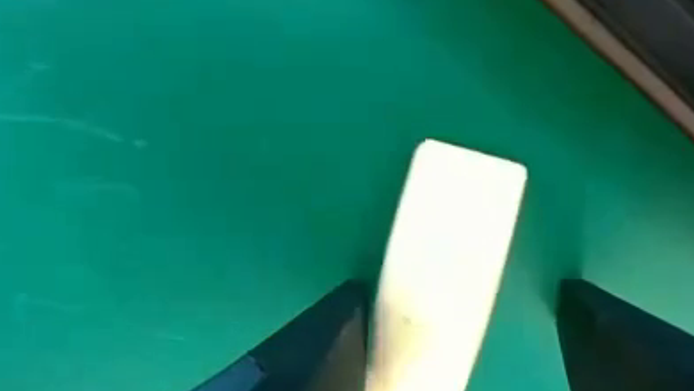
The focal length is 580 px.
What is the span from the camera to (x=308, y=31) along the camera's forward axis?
87 millimetres

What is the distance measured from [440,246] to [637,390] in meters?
0.038

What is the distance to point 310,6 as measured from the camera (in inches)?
3.37

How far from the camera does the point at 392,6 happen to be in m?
0.084

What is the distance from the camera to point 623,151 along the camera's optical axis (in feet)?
0.289

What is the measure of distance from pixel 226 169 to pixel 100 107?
0.070 ft

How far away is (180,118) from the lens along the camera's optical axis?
9.6 centimetres

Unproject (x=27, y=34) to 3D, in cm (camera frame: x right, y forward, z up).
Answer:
(-4.7, 9.3, 2.4)

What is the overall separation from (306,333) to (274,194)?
27mm

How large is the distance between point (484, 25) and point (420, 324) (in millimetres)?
52

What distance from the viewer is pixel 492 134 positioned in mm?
90

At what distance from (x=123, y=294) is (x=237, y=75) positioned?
0.047 metres

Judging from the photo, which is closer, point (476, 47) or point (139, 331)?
point (476, 47)

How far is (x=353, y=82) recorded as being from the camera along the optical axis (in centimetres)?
8.9

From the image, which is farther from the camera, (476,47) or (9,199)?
(9,199)

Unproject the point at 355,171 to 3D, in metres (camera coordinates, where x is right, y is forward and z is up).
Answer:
(0.002, 0.096, 0.004)

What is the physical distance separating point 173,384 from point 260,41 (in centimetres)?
7.2

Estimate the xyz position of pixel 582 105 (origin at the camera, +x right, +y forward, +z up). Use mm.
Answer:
(36, 86, 14)

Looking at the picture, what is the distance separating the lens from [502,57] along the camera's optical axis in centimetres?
8.5

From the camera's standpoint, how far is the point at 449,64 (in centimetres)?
8.6
